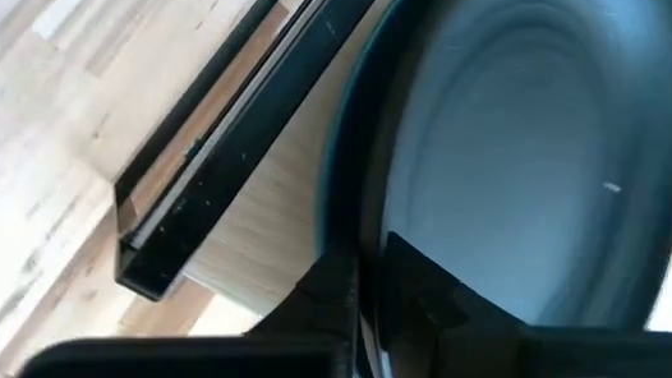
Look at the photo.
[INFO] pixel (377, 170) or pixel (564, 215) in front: pixel (377, 170)
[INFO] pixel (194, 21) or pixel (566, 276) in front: pixel (566, 276)
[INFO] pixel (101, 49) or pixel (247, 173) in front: pixel (247, 173)
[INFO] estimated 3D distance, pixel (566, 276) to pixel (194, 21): 24.8 centimetres
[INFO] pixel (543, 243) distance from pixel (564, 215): 1.6 centimetres
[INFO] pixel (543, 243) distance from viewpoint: 17.8 centimetres
